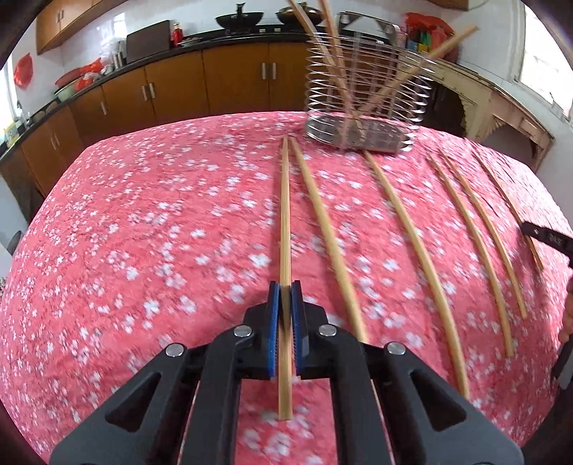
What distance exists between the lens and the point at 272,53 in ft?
2.932

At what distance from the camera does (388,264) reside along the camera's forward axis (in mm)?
138

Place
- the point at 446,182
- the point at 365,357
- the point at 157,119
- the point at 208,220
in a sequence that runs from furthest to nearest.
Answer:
the point at 157,119 > the point at 446,182 > the point at 208,220 > the point at 365,357

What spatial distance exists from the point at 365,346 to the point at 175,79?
1.409 metres

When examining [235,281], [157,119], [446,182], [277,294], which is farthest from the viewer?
[157,119]

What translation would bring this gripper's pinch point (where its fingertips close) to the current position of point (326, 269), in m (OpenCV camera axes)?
(0.026, -0.012, 0.005)

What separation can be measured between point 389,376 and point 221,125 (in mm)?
314

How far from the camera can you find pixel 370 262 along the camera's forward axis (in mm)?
139

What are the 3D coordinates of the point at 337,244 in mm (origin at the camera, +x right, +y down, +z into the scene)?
(34, 8, 144)

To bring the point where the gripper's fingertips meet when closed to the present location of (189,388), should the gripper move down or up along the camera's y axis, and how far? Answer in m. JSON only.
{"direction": "down", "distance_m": 0.018}

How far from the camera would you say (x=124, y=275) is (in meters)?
0.126

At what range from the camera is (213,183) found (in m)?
0.188

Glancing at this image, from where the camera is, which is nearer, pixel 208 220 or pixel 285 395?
pixel 285 395

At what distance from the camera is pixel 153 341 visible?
0.330ft

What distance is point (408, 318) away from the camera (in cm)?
11.3

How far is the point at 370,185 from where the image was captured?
190mm

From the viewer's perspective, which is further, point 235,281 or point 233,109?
point 233,109

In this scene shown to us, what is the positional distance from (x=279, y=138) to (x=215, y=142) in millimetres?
75

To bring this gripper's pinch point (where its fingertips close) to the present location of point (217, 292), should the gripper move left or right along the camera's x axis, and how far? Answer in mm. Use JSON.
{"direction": "left", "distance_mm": 41}

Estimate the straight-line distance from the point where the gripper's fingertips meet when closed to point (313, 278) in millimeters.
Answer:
19

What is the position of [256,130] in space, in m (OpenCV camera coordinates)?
(-0.036, -0.129, 0.255)

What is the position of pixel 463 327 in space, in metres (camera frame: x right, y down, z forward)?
(0.122, 0.065, 0.104)

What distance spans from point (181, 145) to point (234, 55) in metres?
1.066

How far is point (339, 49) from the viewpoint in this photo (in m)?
0.152

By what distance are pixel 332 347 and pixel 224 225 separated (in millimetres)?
117

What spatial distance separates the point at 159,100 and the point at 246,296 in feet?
4.650

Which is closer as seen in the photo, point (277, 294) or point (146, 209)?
point (277, 294)
